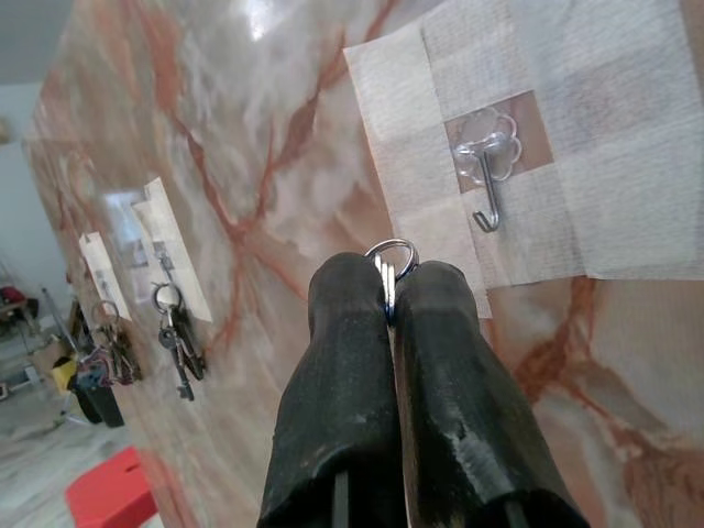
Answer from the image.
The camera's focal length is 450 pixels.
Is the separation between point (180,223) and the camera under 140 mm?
nope
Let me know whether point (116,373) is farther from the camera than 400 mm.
yep
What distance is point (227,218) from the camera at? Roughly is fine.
about 27 cm
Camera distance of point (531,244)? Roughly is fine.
about 14 cm
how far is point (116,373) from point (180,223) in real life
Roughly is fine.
about 31 cm
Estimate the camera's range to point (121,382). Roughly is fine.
about 54 cm
